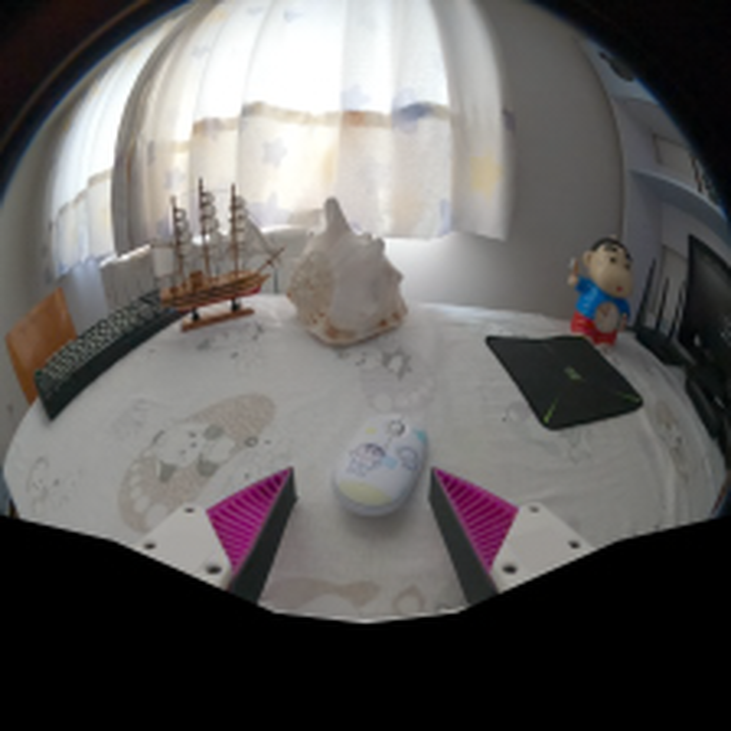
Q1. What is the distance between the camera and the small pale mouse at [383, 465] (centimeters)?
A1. 19.6 centimeters.

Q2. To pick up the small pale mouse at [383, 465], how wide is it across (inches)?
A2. 2.2 inches.

